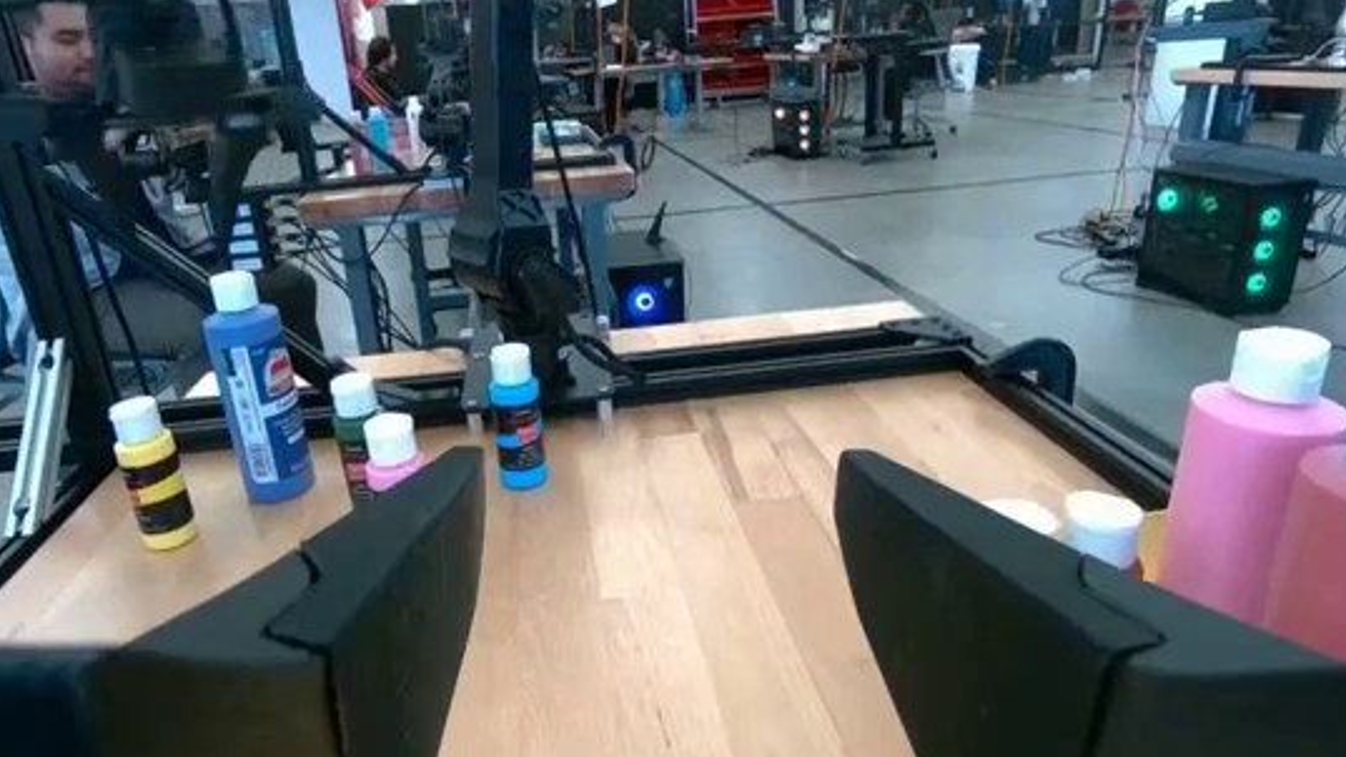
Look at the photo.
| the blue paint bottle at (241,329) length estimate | 0.16 m |
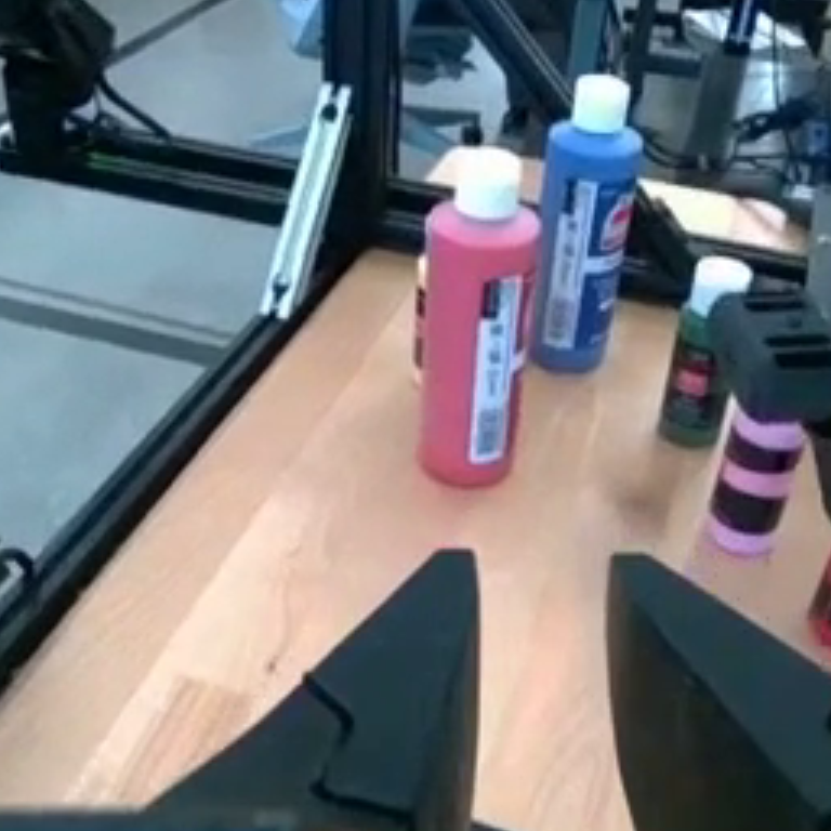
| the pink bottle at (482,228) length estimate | 0.16 m |
